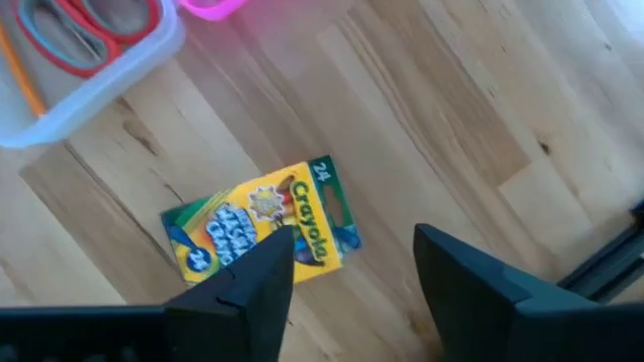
> Within 50 millimetres, is the end effector aimed at the yellow-green crayon box at (x=217, y=225)?
no
> What is the two-direction offset between the gripper axis and the red-handled scissors at (x=102, y=36)? Roughly is fine.
Just 149 millimetres left and 70 millimetres up.
> Where is the orange pencil at (x=14, y=63) relative to my fingertips, in my own frame? Roughly is fine.
Looks like 219 millimetres left, 53 millimetres up and 133 millimetres forward.
